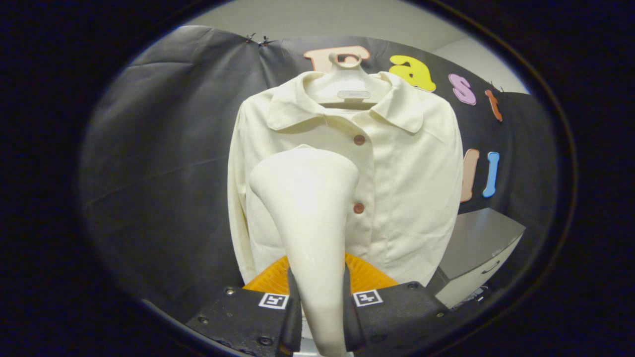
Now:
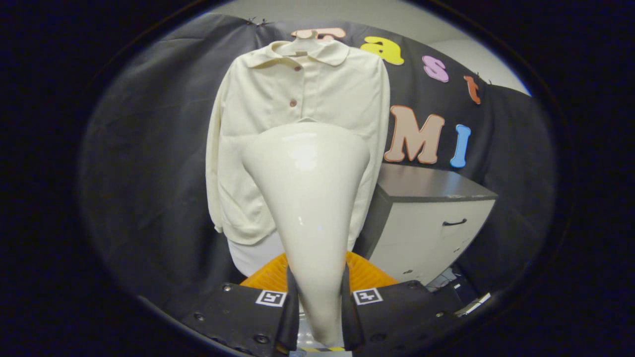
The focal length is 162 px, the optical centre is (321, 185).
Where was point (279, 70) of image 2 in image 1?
[327, 138]
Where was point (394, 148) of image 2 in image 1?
hidden
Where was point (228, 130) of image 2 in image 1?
[264, 235]
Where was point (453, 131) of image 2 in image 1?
[485, 161]
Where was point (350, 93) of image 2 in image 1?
[433, 180]
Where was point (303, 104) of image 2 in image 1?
[375, 205]
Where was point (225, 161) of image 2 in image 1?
hidden
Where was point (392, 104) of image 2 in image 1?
hidden
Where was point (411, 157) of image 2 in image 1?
hidden
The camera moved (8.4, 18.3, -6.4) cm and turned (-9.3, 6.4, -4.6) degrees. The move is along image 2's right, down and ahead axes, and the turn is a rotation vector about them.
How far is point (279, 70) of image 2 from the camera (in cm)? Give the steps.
In image 1: (327, 138)
Lens distortion: too large to triangulate
Estimated depth: about 25.8 cm
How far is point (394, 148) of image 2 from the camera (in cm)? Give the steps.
In image 1: hidden, so can't triangulate
Estimated depth: about 69.7 cm
